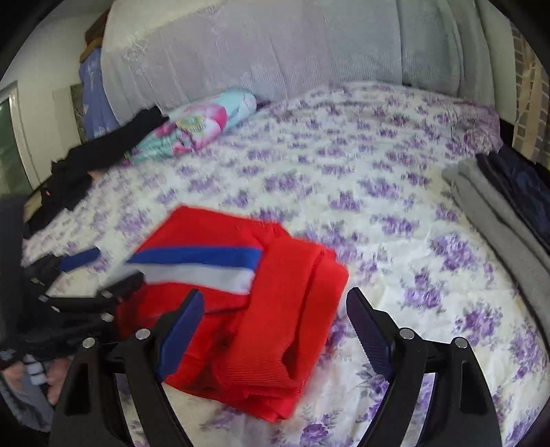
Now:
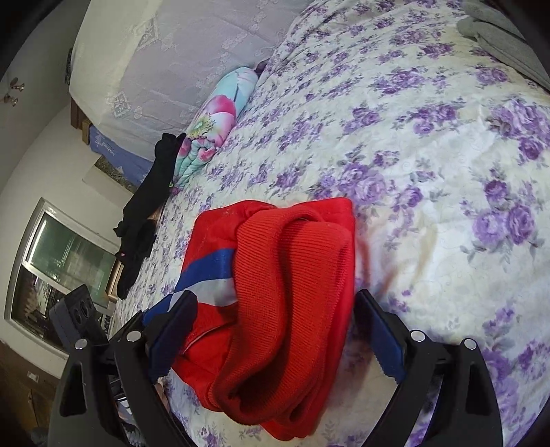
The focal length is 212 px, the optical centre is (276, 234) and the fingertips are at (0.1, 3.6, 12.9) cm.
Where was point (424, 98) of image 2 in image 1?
[394, 210]
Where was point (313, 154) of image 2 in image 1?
[301, 210]
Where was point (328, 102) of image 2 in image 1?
[321, 175]
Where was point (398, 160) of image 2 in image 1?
[367, 242]
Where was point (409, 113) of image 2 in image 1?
[381, 216]
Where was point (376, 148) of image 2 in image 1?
[354, 229]
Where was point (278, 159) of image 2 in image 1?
[262, 196]
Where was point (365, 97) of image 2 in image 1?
[352, 189]
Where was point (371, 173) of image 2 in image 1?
[348, 243]
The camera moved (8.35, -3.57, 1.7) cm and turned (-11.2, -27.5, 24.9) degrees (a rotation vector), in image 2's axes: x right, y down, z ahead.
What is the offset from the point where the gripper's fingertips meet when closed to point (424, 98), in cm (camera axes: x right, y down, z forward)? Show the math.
In image 1: (394, 210)
Lens distortion: too large to triangulate
Estimated depth ≈ 12.4 cm
Right of the camera ≈ 13.2 cm
Down from the camera ≈ -12.2 cm
From the fingertips = (right, down, depth) - fingertips = (13.2, -12.2, 12.4) - (0.1, 3.6, 12.9) = (13.1, -15.8, -0.5) cm
Would the fingertips close on that exact spot? no
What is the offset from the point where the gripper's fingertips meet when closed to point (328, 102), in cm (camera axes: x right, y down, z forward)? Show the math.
In image 1: (321, 175)
Lens distortion: too large to triangulate
Estimated depth ≈ 24.1 cm
Right of the camera ≈ 7.1 cm
Down from the camera ≈ -18.0 cm
From the fingertips = (right, down, depth) - fingertips = (7.1, -18.0, 24.1) - (0.1, 3.6, 12.9) = (7.0, -21.6, 11.2) cm
Would the fingertips close on that exact spot? no
